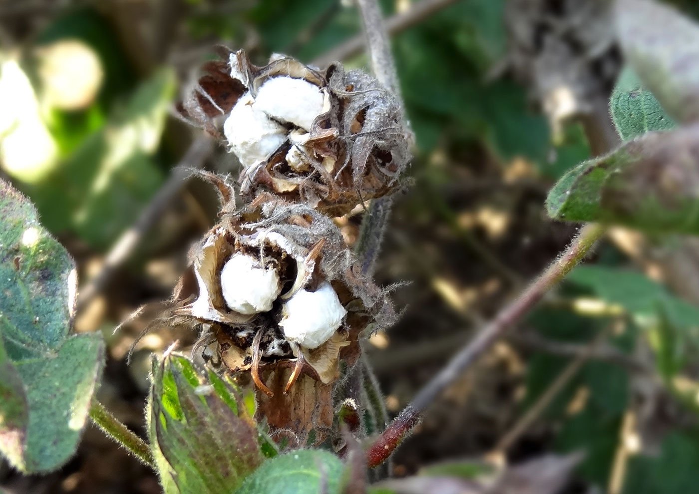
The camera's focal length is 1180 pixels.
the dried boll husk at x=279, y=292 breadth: 4 cm
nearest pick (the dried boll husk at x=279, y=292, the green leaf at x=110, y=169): the dried boll husk
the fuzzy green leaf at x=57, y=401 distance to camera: 20 cm
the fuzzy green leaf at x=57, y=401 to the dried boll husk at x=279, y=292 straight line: 4 cm
